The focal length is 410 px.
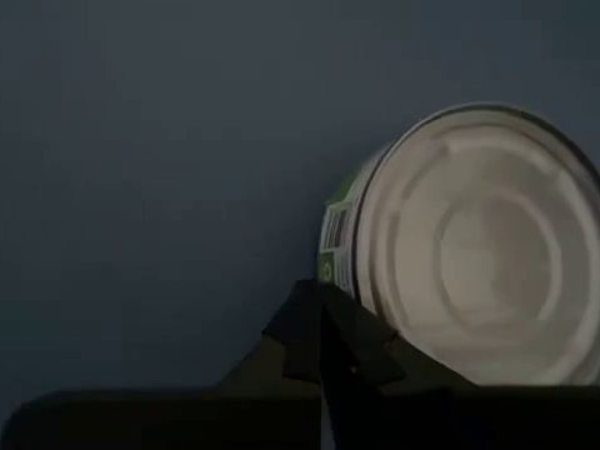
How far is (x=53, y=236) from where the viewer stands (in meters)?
0.109

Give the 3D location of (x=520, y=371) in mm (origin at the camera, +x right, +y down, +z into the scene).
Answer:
(61, 41, 113)

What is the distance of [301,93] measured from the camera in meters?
0.135

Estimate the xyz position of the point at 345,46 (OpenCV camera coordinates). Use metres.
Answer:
(0.016, -0.062, 0.142)

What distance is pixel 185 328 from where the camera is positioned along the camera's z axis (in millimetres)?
117

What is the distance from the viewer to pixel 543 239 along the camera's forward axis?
122 millimetres

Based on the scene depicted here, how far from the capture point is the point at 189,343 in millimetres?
117

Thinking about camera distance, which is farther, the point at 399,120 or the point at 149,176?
the point at 399,120

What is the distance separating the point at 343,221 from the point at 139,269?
0.196 ft

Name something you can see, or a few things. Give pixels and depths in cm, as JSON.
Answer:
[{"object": "green-labelled tin", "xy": [481, 244], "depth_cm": 11.9}]

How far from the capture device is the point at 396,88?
0.146 metres

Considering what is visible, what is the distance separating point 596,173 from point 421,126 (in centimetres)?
5.6

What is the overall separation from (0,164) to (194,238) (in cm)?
5.6

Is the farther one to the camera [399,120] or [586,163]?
[399,120]

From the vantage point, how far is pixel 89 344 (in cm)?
10.9

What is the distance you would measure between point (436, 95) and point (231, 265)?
97mm

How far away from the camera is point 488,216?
0.119 meters
